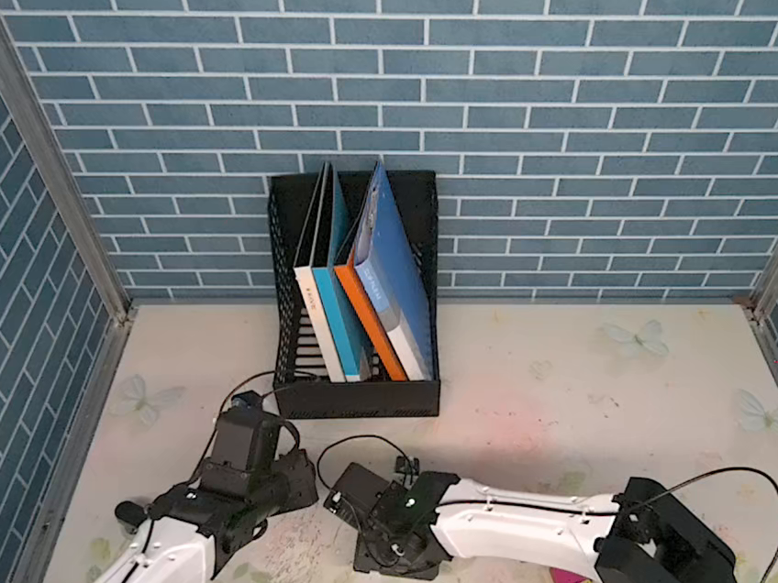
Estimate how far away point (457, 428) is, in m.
1.08
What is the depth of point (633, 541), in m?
0.57
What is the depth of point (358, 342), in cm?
97.0
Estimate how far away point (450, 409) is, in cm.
108.7
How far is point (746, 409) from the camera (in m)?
1.10
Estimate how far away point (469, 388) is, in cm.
111.3
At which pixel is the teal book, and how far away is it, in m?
(339, 305), 0.898 m
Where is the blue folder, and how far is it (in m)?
(387, 275), 0.903 m
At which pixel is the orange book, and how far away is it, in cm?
(394, 373), 101.3 cm
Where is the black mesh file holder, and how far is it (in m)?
(300, 382), 1.124 m
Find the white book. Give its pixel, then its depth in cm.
(309, 283), 86.2 cm
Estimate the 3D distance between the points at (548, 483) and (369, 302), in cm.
38.4
